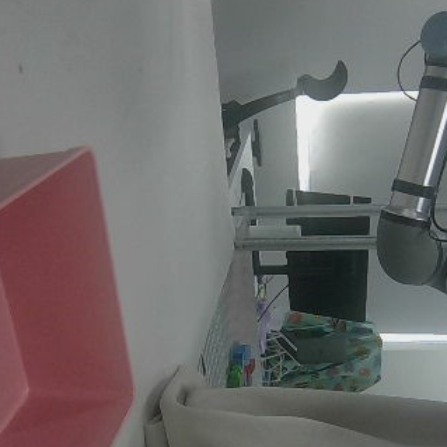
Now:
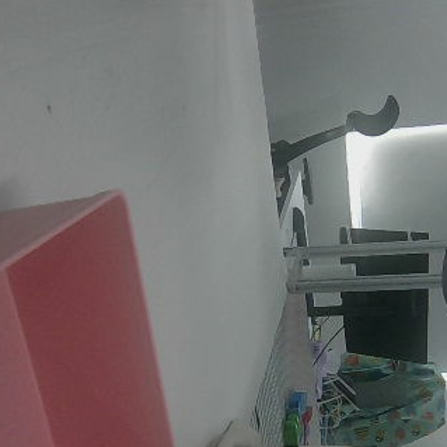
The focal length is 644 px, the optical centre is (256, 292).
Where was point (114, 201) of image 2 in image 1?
[84, 156]
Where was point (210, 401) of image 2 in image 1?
[160, 346]
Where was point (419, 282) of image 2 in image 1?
[360, 243]
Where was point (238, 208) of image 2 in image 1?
[189, 166]
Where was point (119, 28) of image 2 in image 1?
out of view
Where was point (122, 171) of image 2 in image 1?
[83, 128]
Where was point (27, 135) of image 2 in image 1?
[1, 92]
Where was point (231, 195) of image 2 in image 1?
[183, 154]
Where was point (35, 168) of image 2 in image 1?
[8, 123]
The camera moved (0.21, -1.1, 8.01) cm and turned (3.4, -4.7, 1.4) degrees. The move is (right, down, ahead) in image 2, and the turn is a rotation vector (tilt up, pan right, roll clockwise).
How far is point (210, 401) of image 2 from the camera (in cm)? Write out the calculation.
Same point in image 1: (160, 346)
Lens distortion: small
With the camera's turn undone = (160, 346) rotated by (-3.4, 4.7, -1.4) degrees = (215, 386)
Disparity in y = 386 − 401 = -15 px
Pixels from centre = 386 − 292 = 94 px
Depth = (focal length × move down − pixels from centre × move ahead) ÷ disparity = (644 × (-1.1) − 94 × 8.01) ÷ (-15) = (-708.4 − 752.94) ÷ (-15) = -1461.34 ÷ (-15) = 97.4 cm
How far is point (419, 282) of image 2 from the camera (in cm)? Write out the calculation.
Same point in image 1: (360, 243)
Lens distortion: small
With the camera's turn undone = (360, 243) rotated by (-3.4, 4.7, -1.4) degrees = (414, 278)
Disparity in x = 414 − 419 = -5 px, too small to triangulate
Estimated depth ≈ 160.8 cm
